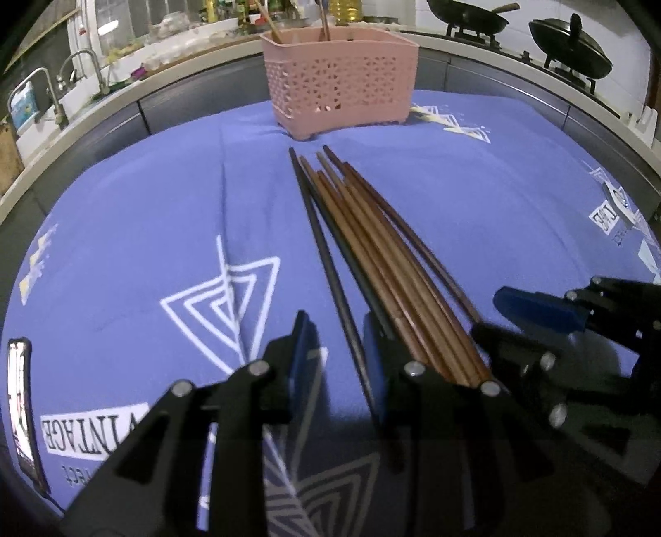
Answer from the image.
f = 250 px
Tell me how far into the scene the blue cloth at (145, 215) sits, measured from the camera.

Close to 18.5 centimetres.

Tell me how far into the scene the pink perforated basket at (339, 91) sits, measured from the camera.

Close to 21.6 centimetres.

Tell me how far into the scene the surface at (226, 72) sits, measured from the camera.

Close to 50.5 centimetres.

